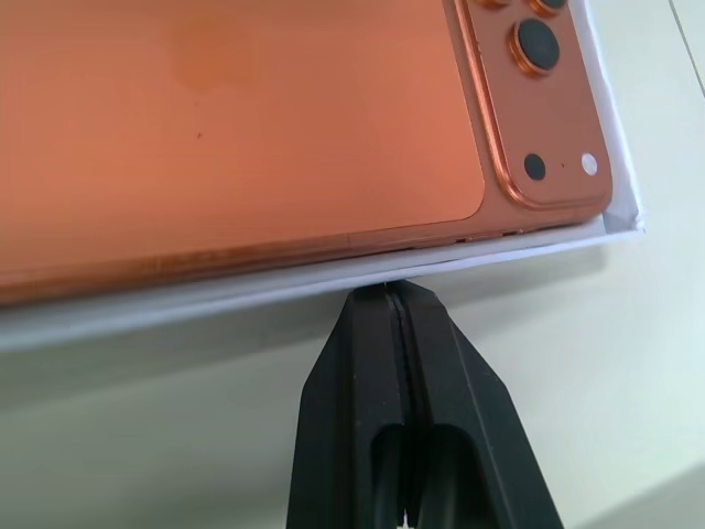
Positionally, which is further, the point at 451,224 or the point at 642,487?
the point at 642,487

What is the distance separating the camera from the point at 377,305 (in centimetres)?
7.6

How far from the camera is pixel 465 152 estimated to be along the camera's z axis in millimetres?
99

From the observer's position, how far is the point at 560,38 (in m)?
0.12

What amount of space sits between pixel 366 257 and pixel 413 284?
1.1 cm

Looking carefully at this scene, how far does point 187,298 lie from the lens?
0.08 meters

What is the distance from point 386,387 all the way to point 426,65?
7.3 centimetres

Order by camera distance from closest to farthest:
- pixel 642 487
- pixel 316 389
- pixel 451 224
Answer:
pixel 316 389 → pixel 451 224 → pixel 642 487

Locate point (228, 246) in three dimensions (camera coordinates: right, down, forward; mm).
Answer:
(-20, -3, 75)

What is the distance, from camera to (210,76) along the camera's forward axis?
8.0 centimetres

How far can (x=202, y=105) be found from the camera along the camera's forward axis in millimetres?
79

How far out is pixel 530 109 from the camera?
0.349ft

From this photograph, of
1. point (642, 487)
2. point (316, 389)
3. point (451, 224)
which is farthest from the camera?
point (642, 487)

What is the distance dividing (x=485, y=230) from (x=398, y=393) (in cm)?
5.1

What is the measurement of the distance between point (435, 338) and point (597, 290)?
0.10 m

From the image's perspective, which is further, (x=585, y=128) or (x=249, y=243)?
(x=585, y=128)

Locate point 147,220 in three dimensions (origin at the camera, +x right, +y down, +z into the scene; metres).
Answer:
(-0.033, -0.007, 0.072)

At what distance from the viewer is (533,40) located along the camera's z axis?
0.11 m

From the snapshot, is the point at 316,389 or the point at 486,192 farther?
the point at 486,192

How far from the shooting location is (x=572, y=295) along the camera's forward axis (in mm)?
135

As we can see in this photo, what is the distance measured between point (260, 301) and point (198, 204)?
0.82 inches

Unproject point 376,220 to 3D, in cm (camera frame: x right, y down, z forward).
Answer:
(0.6, -0.8, 8.6)

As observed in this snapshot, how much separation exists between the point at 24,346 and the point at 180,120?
4.8 centimetres
